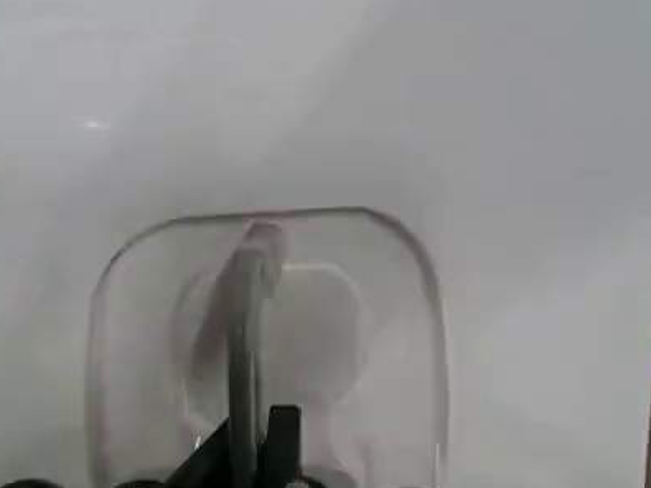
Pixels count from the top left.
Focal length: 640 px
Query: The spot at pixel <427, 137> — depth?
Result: 17.2 cm
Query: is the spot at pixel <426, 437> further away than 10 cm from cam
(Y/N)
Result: Y
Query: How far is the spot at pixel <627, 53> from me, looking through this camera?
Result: 17.6 cm
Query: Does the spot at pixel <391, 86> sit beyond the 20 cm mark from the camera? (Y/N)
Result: N
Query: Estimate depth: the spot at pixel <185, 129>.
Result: 16.0 cm
